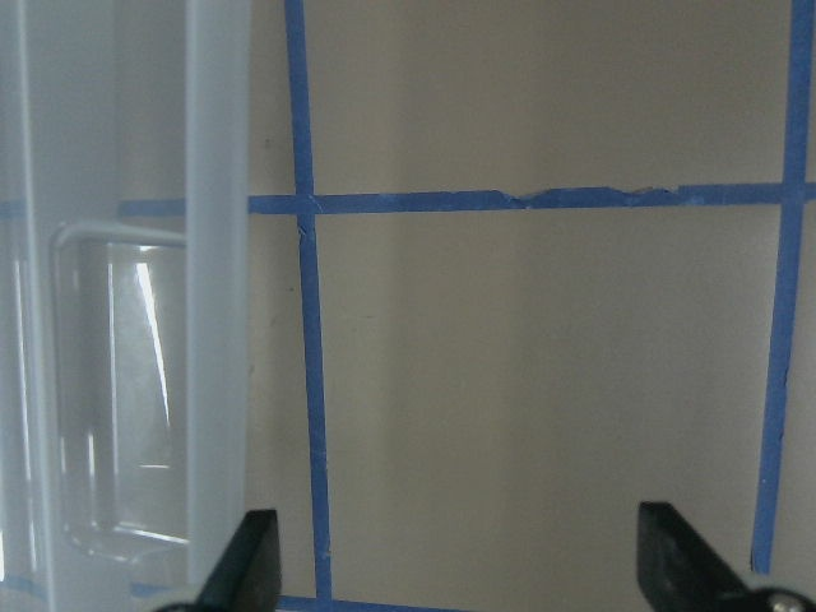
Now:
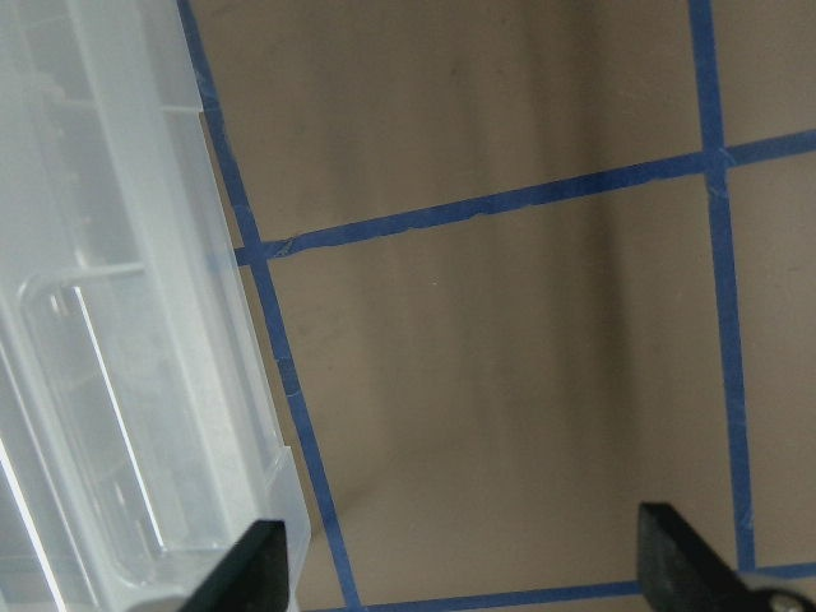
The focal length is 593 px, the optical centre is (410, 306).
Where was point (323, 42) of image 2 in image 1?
out of view
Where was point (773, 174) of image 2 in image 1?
[353, 226]
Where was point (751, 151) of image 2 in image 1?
[336, 202]
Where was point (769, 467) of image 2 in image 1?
[346, 501]
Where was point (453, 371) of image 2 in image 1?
[81, 356]
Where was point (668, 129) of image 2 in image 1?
[268, 170]
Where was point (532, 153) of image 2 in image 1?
[156, 170]
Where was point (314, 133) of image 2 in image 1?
out of view
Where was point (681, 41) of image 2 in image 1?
[281, 95]
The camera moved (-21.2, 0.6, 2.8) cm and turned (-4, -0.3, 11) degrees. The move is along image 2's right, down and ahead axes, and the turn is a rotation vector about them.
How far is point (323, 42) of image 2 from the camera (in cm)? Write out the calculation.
In image 1: out of view, so can't triangulate
Estimated depth ≈ 29.0 cm
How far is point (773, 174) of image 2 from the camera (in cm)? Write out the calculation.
In image 1: (353, 226)
Lens distortion: small
With the camera's turn undone = (353, 226) rotated by (4, 0.3, -11) degrees = (337, 196)
Disparity in x = 337 - 773 = -436 px
Pixels from centre = 337 - 410 = -73 px
Depth = (focal length · move right - pixels from centre · move ahead) / disparity = (593 · (-21.2) - (-73) · 2.8) / (-436) = (-12571.6 - (-204.4)) / (-436) = -12367.2 / (-436) = 28.4 cm
